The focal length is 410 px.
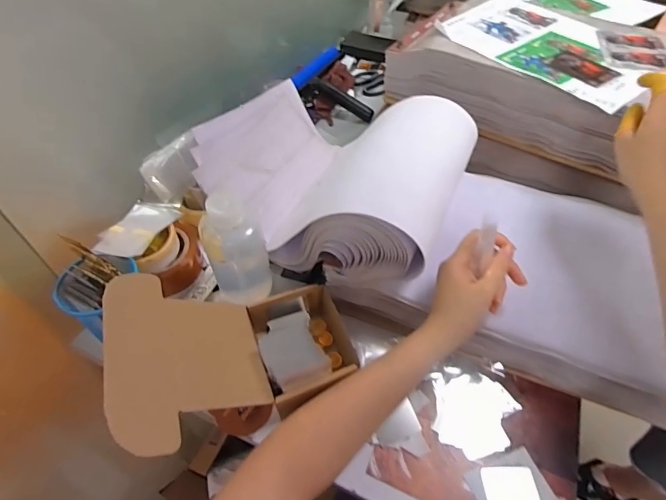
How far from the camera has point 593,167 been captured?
0.59 metres

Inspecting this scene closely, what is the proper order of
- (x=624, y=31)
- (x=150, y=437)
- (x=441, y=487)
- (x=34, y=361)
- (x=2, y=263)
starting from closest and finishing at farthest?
(x=150, y=437)
(x=441, y=487)
(x=2, y=263)
(x=34, y=361)
(x=624, y=31)

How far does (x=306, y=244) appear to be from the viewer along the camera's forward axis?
0.52 meters

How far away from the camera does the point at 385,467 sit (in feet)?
1.41

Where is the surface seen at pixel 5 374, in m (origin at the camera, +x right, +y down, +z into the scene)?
(-0.440, 0.166, 0.533)

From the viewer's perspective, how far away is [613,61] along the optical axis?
23.20 inches

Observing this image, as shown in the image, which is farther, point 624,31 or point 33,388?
point 624,31

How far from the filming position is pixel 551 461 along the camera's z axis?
43.8cm

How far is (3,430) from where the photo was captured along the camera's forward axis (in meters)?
0.56

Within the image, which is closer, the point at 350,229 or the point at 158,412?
the point at 158,412

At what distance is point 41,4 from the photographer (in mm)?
618

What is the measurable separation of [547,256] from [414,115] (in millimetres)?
259

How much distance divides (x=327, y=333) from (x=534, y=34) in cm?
56.5

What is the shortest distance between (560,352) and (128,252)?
0.51 metres

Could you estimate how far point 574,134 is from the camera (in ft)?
1.88

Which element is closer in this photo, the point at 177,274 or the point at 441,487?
the point at 441,487

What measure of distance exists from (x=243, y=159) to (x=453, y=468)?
0.49m

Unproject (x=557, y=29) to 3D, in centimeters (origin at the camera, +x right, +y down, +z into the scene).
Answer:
(35.6, -35.0, 65.5)

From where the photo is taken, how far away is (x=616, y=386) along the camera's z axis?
1.462 ft

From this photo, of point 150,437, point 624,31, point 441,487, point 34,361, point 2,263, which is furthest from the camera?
point 624,31

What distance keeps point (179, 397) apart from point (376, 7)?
1.02 metres

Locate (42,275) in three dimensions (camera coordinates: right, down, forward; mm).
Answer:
(-380, 33, 521)

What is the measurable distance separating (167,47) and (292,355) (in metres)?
0.83
